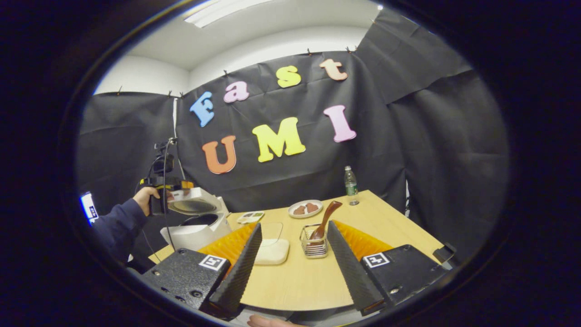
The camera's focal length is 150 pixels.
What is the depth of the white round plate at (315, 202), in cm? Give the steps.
Physical size ~ 19.9 cm
Opposite edges: (288, 213), (322, 204)
Size in pixels = sqrt((322 - 288)**2 + (213 - 204)**2) = 35 px
Distance from the camera = focal length * physical size / size in pixels = 150 * 19.9 / 35 = 85.3 cm
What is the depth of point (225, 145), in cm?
101.3
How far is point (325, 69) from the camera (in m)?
0.968
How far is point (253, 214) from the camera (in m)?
0.867
